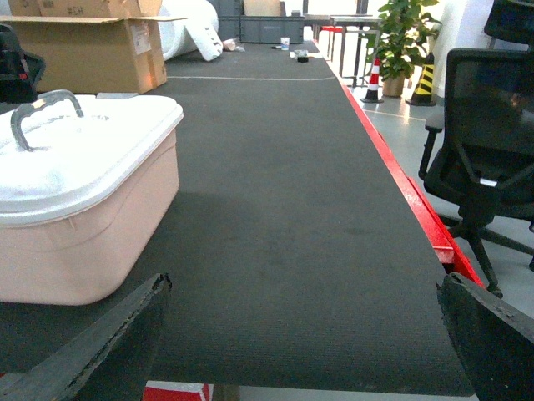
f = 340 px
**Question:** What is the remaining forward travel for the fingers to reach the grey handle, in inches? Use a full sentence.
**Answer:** Projected onto the approach axis, the distance from the fingertips to the grey handle comes to 11 inches.

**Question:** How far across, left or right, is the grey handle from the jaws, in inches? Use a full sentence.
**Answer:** Seen from the wrist camera, the grey handle is offset from the fingertips by 11 inches to the left.

